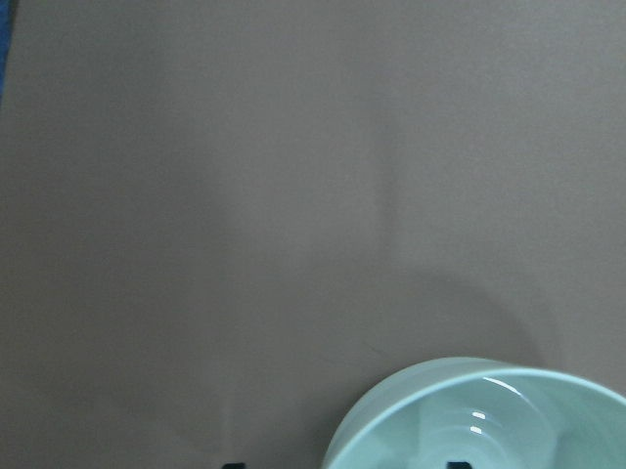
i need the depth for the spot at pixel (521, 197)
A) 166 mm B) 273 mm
A) 166 mm
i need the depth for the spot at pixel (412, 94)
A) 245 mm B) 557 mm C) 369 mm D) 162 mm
D) 162 mm
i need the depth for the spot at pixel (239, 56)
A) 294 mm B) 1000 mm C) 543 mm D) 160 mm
D) 160 mm
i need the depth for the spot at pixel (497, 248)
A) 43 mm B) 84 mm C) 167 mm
C) 167 mm
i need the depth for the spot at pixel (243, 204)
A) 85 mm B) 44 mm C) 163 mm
C) 163 mm
